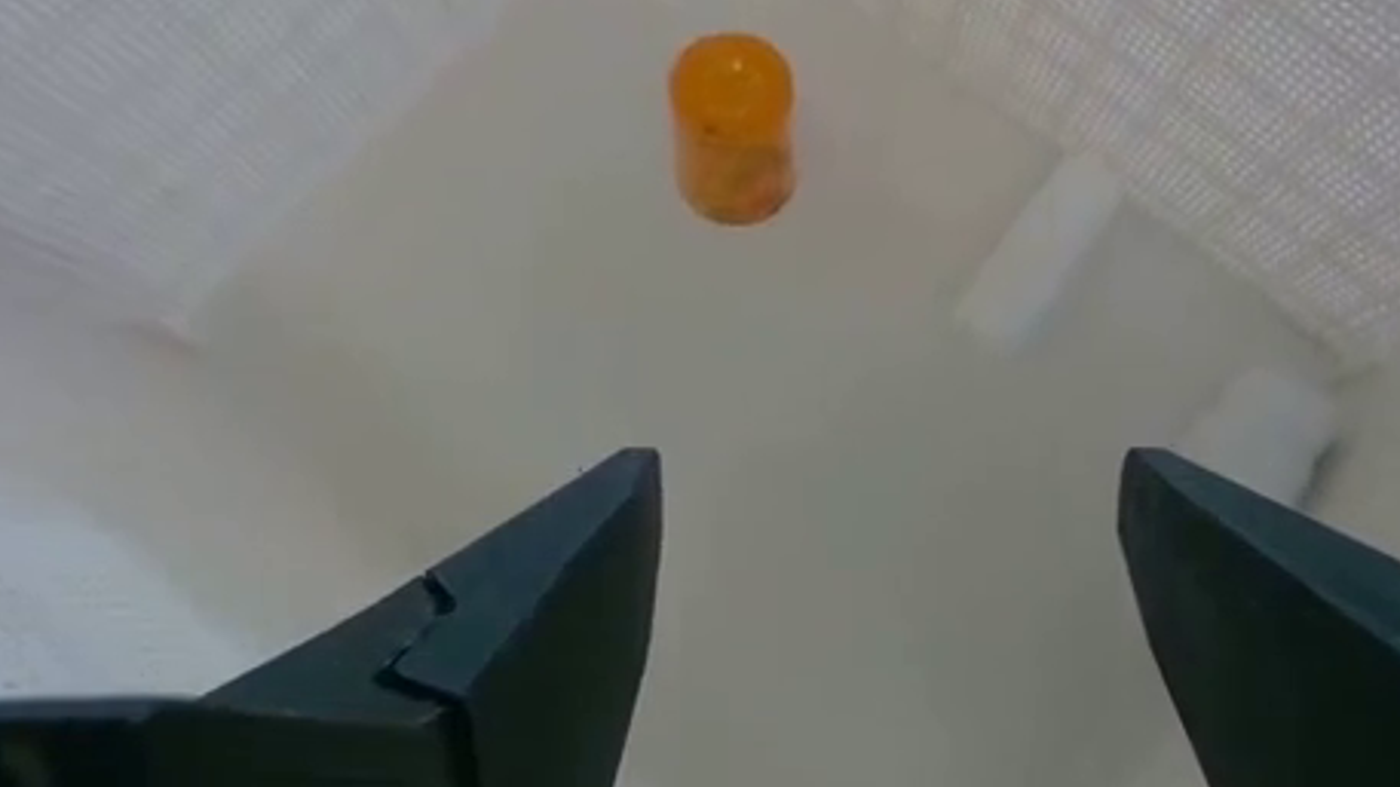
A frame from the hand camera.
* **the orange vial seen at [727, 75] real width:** 3 cm
